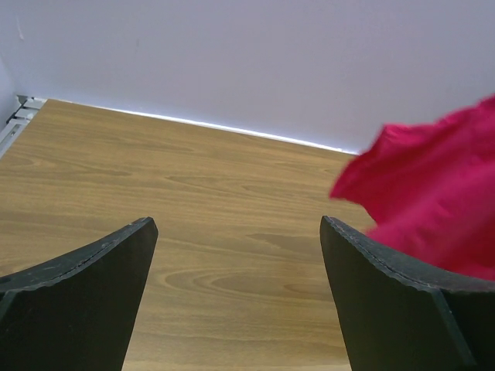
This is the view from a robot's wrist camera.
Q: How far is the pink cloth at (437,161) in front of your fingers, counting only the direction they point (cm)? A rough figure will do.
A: 9
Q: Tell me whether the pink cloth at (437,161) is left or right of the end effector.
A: right
